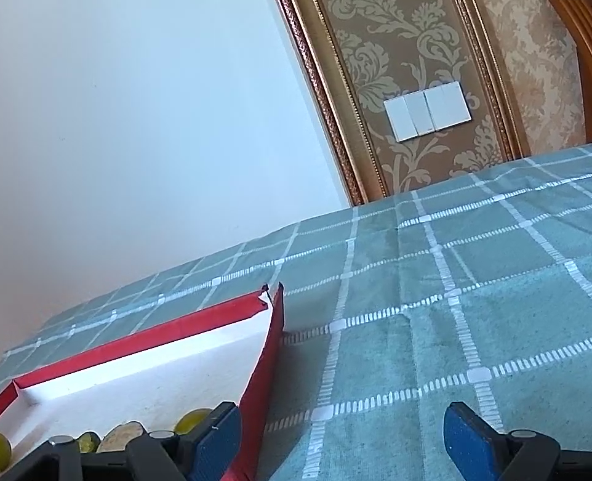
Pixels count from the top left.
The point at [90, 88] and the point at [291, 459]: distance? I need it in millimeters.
951
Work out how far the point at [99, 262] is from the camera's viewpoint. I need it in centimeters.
98.3
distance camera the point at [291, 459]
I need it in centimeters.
21.6
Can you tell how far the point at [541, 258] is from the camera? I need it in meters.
0.323
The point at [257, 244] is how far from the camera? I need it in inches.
27.6
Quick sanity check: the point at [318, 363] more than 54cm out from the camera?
no
